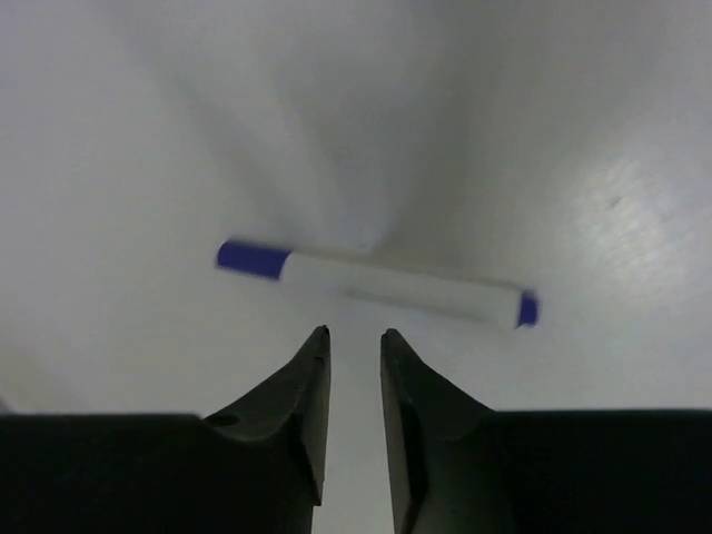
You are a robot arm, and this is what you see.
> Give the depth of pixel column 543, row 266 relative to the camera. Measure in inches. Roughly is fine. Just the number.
6
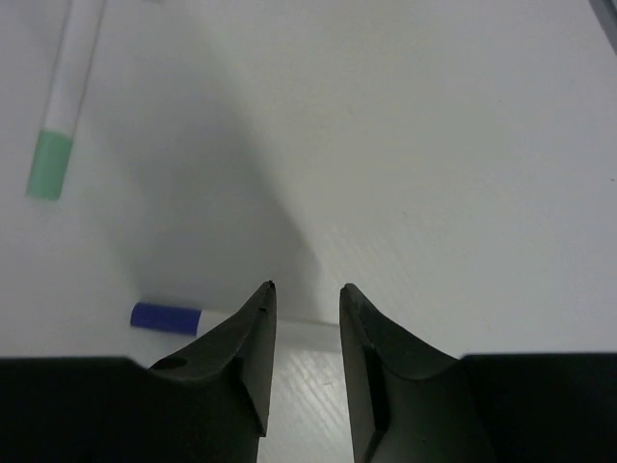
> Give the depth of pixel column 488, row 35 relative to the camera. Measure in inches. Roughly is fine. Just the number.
9
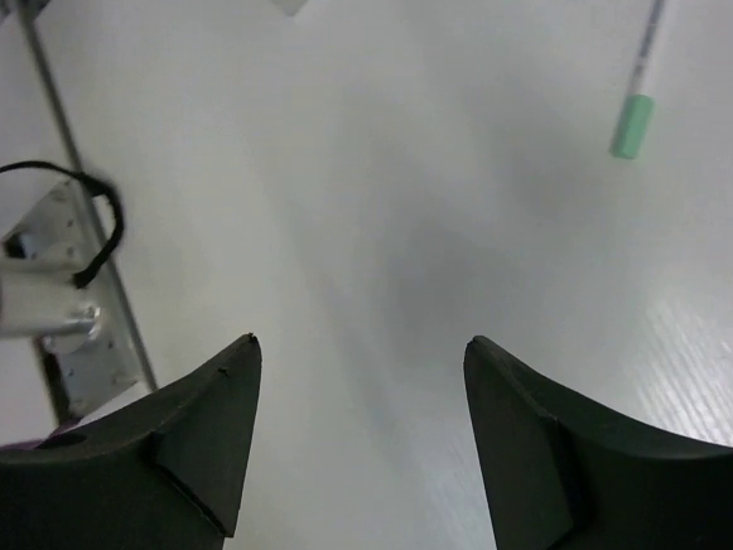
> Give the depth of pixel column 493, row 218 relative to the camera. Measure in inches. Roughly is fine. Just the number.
11
